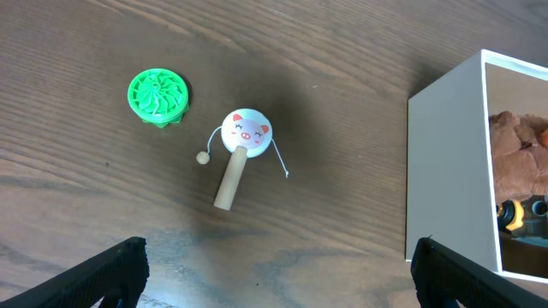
Pointing the fingers straight at the green round toy calls for a shift of 0.106 m to the left and 0.014 m up.
With respect to the fingers, the pig-faced rattle drum is located on the left.
To be level with the pig-faced rattle drum, the gripper must still advance 0.184 m.
From the fingertips, the distance to the plush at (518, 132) comes to 0.280 m.
